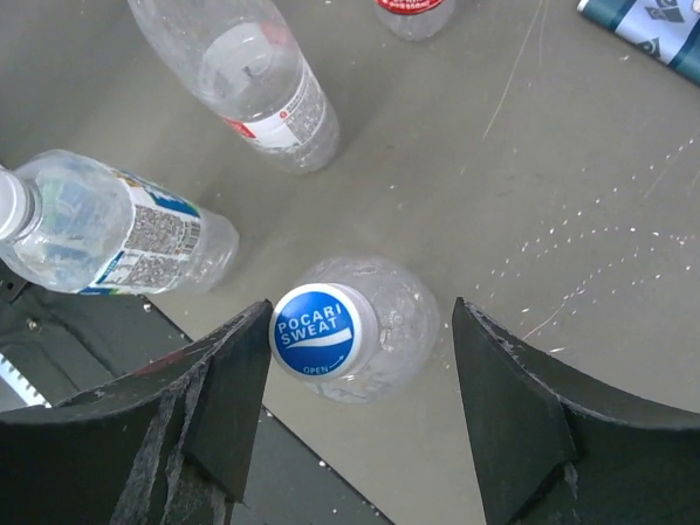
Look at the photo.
To be centred horizontally in the shot, must the blue patterned cloth at [640, 1] move to the right or to the left? Left.
In the picture, would the blue patterned cloth at [640, 1] be moved right or left to get to the white-capped bottle at [206, 16]? Left.
quick check: the cap at [323, 332] to the left of gripper? Yes.
From what you can see on screen, is the white-capped bottle at [206, 16] up or down from the cap at [323, 332]? Up.
Would a robot that picked up the white-capped bottle at [206, 16] and carried it to the cap at [323, 332] need to move it farther from the camera or closer to the camera? Closer.
